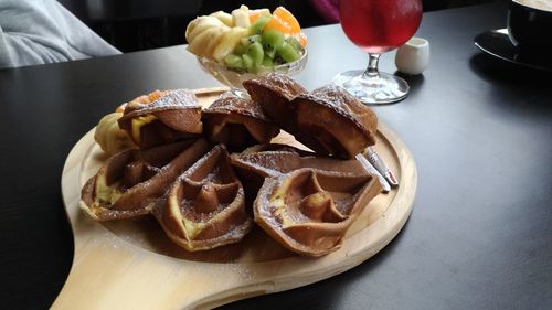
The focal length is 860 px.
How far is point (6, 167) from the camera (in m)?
0.750
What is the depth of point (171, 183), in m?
0.687
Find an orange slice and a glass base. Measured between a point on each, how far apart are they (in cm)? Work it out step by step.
Orange slice: at (284, 22), depth ≈ 83.6 cm
Glass base: at (373, 87), depth ≈ 90.9 cm
Gap across the image ≈ 11.1 cm
Depth gap = 90.9 - 83.6 = 7.3 cm
Straight-line distance = √(gap across the image² + depth gap²) = √(11.1² + 7.3²) = 13.3 cm
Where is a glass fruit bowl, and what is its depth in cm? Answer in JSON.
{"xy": [243, 76], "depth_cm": 81.2}
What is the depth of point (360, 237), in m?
0.660
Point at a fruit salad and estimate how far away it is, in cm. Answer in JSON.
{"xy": [247, 39], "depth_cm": 80.9}
